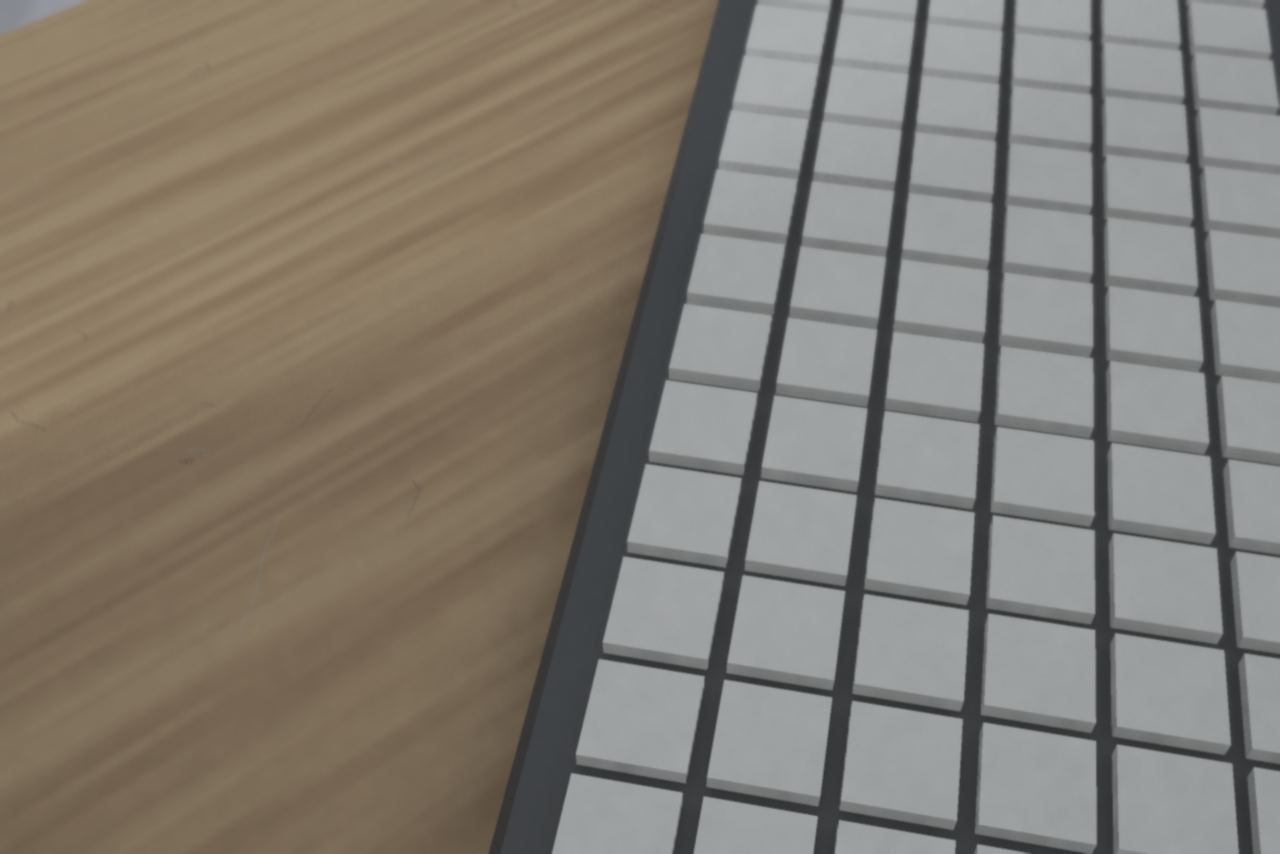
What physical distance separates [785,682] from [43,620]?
0.124 meters

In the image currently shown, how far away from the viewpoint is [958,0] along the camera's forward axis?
331 millimetres

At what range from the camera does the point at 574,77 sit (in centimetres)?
34.1

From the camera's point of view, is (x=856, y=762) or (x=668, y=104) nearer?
(x=856, y=762)

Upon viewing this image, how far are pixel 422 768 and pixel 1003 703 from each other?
89 millimetres

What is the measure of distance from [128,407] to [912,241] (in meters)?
0.150

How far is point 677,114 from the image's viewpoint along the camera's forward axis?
33.2cm

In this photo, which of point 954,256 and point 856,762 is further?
point 954,256

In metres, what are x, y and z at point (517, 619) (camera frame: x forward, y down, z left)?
(0.247, 0.032, 0.020)

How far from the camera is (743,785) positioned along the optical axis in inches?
8.24

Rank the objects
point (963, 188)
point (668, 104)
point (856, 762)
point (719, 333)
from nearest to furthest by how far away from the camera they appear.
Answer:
point (856, 762)
point (719, 333)
point (963, 188)
point (668, 104)

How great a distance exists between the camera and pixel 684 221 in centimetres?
28.9

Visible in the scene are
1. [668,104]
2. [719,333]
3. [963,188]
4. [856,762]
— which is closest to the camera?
[856,762]

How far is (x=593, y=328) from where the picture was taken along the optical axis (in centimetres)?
28.9

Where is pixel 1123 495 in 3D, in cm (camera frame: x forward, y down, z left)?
(24.2, 1.1, -7.9)

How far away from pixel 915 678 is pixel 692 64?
0.176 meters

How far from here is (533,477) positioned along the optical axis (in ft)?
0.872

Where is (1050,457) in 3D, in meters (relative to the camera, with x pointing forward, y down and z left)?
(0.247, 0.005, -0.068)

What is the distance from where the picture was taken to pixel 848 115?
0.305m

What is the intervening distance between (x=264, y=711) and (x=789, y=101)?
0.162 m

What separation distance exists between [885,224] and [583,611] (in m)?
0.102

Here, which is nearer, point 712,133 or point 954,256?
point 954,256

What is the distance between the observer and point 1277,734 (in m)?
0.214
